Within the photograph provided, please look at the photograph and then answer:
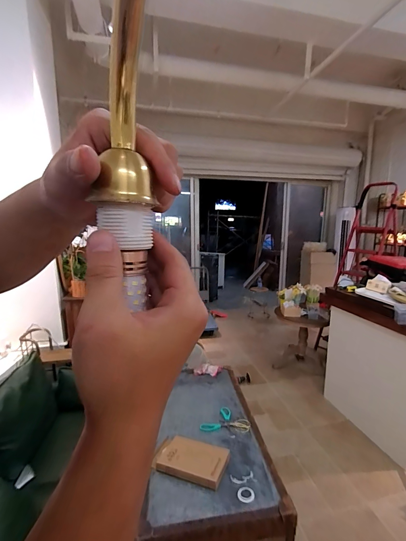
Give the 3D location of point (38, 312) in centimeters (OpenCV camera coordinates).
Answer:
(-103.1, 27.6, 184.4)

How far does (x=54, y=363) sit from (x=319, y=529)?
5.486 ft

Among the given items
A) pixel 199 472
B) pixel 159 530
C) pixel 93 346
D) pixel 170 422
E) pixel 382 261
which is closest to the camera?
pixel 93 346

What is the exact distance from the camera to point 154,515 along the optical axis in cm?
84.9

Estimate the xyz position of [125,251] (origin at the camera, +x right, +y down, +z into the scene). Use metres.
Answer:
(-0.052, -0.012, 0.201)

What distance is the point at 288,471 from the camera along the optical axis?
5.106 feet

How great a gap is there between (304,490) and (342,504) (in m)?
0.183

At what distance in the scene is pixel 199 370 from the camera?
170.9 cm

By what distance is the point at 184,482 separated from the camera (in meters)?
0.969

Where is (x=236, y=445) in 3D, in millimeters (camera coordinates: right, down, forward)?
(139, 721, 1128)

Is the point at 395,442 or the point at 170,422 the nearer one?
the point at 170,422

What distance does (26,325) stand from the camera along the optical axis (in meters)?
1.803

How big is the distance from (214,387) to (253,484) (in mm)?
654

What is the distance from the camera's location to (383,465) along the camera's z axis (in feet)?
4.963

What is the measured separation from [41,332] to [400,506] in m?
2.194

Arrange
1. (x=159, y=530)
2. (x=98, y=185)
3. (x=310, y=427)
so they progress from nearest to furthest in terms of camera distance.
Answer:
1. (x=98, y=185)
2. (x=159, y=530)
3. (x=310, y=427)

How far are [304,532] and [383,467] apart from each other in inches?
24.32

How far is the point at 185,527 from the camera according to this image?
81.7 cm

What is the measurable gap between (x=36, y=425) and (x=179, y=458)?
825mm

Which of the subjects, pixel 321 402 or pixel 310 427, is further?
pixel 321 402

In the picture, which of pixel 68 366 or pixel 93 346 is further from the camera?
pixel 68 366

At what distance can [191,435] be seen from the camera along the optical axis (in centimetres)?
120.3

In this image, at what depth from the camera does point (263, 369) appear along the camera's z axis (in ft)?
9.033
